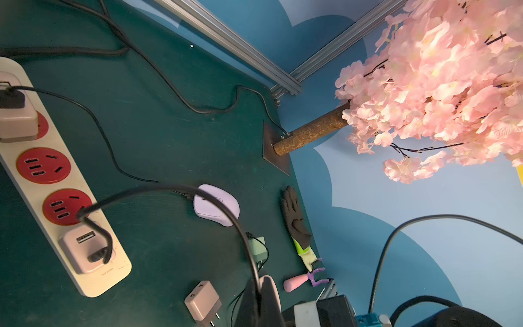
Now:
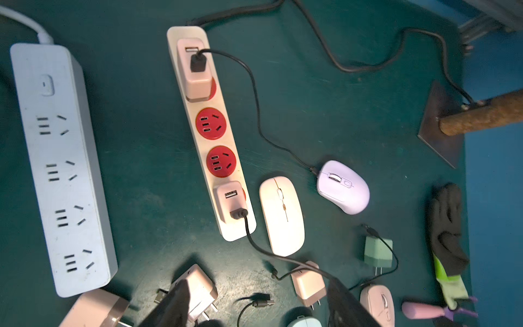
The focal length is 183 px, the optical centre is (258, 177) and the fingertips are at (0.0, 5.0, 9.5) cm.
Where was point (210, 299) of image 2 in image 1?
out of view
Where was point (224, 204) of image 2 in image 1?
[77, 251]
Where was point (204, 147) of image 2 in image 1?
[36, 194]
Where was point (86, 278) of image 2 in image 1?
out of view
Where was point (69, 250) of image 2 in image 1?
out of view
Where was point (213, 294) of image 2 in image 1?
out of view
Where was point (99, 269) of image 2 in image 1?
out of view
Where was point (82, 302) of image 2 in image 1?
out of view
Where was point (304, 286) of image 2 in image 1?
[199, 307]
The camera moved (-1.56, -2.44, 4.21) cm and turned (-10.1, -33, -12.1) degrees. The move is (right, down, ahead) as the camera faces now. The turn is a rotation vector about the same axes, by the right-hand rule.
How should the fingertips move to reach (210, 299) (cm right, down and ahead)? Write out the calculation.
Match in image 1: out of view, so can't triangulate
Depth by eye ~ 21.8 cm
Right of the camera ~ -5.6 cm
Down from the camera ~ 13.6 cm
Offset = (right, down, depth) - fingertips = (-5.6, 13.6, 21.8) - (0.0, 5.0, 9.5) = (-5.6, 8.6, 12.3) cm
Between the fingers? no
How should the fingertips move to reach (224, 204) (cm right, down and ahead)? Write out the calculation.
Match in image 1: (77, 251)
Lens distortion: small, but non-square pixels can throw off triangulation
Depth by eye ~ 18.0 cm
Right of the camera ~ -3.3 cm
Down from the camera ~ 2.5 cm
Offset = (right, down, depth) - fingertips = (-3.3, 2.5, 18.0) - (0.0, 5.0, 9.5) = (-3.3, -2.5, 8.5) cm
Between the fingers? no
